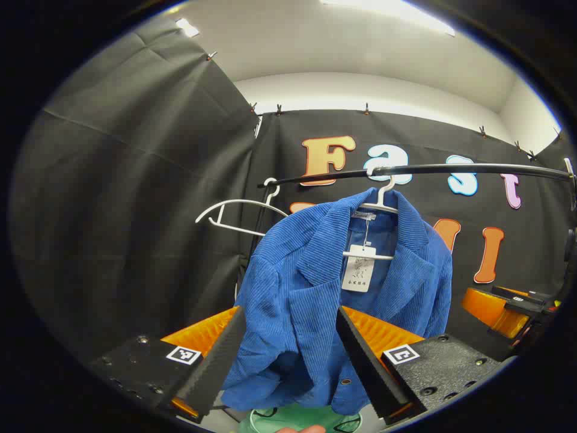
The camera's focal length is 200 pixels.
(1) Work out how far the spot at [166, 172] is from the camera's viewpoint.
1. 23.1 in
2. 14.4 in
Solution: 1
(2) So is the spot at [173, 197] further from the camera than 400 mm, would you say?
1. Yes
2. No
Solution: 1
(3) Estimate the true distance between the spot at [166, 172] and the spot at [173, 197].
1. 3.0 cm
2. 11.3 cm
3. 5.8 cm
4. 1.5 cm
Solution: 2
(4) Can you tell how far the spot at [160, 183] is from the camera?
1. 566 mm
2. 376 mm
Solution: 1
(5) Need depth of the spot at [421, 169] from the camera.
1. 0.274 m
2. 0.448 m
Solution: 1
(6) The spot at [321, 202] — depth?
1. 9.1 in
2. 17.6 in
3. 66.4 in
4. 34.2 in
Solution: 4
